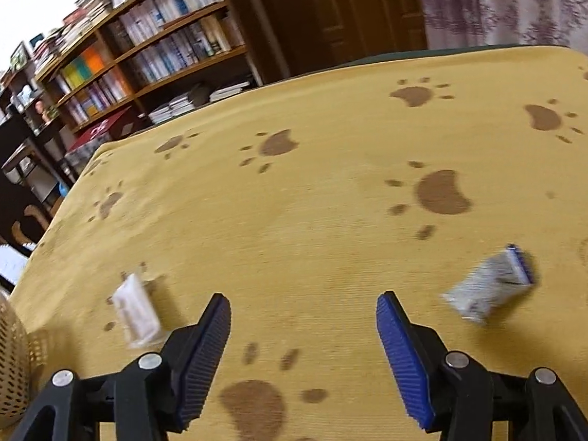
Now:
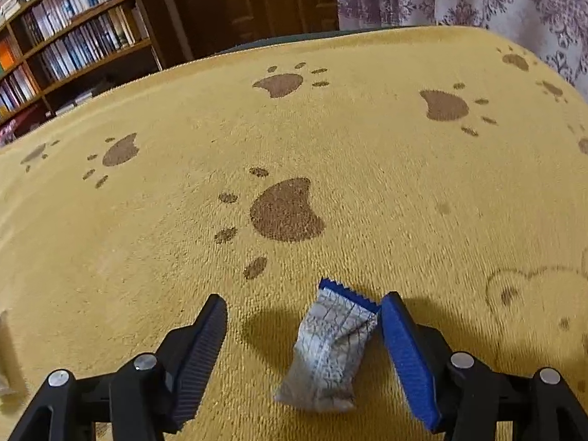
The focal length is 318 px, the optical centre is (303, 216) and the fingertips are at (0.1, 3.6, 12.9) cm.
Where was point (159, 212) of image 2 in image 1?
[333, 193]
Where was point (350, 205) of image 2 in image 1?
[487, 190]
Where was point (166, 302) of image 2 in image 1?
[355, 260]
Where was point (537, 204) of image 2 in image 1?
out of view
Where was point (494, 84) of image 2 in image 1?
[579, 100]
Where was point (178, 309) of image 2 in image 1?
[366, 263]
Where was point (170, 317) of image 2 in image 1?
[359, 270]
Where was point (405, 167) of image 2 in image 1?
[521, 164]
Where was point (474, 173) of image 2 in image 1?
[569, 170]
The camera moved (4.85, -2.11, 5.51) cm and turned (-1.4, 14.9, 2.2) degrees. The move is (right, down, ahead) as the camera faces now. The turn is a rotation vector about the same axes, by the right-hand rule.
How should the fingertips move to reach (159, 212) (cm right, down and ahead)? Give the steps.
Same point in image 1: (333, 193)
Lens distortion: too large to triangulate
Depth: about 18.1 cm
Right of the camera: about -8.8 cm
Down from the camera: about -0.2 cm
From the fingertips = (right, down, depth) - fingertips = (-8.8, -0.2, 18.1) - (0.1, 3.6, 12.9) = (-8.9, -3.8, 5.2) cm
Between the fingers? no
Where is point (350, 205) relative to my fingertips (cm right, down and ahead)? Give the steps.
Same point in image 1: (487, 190)
Lens distortion: too large to triangulate
Depth: about 16.3 cm
Right of the camera = (x - centre x) * depth / focal length = (350 - 303) * 16.3 / 318 = 2.4 cm
Down from the camera = (y - centre y) * depth / focal length = (205 - 216) * 16.3 / 318 = -0.6 cm
From the fingertips = (right, down, depth) - fingertips = (2.4, -0.6, 16.3) - (0.1, 3.6, 12.9) = (2.3, -4.2, 3.4) cm
Between the fingers? no
